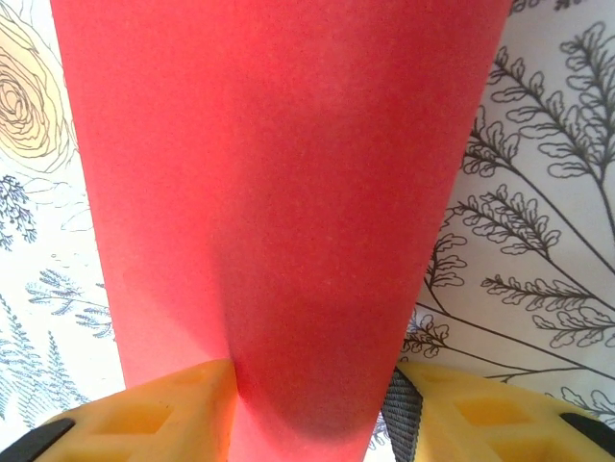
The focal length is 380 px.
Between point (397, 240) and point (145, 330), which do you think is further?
point (145, 330)

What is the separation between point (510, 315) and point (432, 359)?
0.020m

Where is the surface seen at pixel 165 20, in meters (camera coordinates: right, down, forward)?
(-0.027, -0.038, 0.068)

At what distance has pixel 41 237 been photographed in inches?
4.56

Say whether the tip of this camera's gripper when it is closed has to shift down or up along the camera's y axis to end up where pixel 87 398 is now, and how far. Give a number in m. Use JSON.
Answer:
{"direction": "down", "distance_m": 0.034}

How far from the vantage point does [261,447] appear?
107mm

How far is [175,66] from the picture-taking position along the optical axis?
7.1 cm

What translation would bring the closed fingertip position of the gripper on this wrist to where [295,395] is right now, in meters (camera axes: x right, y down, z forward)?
(-0.005, 0.003, -0.005)

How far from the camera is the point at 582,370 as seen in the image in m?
0.072

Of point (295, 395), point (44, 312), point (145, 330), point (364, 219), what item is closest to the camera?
point (364, 219)

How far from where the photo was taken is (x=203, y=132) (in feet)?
0.241

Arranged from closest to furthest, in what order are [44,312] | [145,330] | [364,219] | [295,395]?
1. [364,219]
2. [295,395]
3. [145,330]
4. [44,312]

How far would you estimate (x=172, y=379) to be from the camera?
77mm

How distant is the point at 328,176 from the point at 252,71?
2.2 cm

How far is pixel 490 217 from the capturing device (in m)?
0.066

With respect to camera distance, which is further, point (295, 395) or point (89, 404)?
point (295, 395)

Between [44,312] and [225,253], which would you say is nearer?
[225,253]

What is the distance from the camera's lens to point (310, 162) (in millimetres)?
65

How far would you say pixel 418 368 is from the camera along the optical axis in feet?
0.266

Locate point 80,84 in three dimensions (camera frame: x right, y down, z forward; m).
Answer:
(-0.052, -0.033, 0.084)

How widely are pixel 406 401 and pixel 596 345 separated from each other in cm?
3.8

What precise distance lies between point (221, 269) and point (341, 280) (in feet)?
0.101

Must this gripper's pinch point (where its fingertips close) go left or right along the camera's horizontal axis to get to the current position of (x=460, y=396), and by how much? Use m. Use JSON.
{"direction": "right", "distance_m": 0.027}

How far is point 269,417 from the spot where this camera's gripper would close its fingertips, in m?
0.018

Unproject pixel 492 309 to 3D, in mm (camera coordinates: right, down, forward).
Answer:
(36, 16, 74)

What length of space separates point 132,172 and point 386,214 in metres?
0.061

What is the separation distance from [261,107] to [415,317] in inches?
2.09
